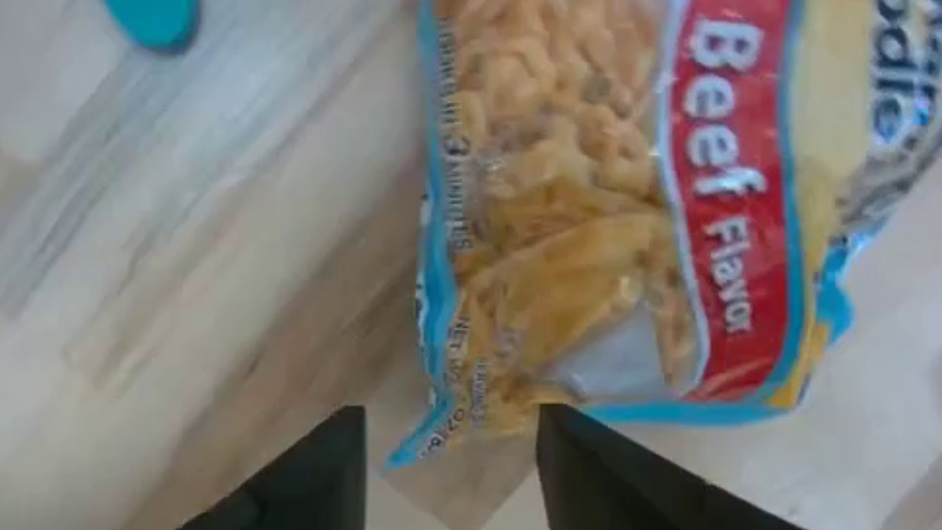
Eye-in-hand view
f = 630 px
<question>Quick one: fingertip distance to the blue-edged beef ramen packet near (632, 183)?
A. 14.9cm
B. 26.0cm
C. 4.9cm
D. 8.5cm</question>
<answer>C. 4.9cm</answer>
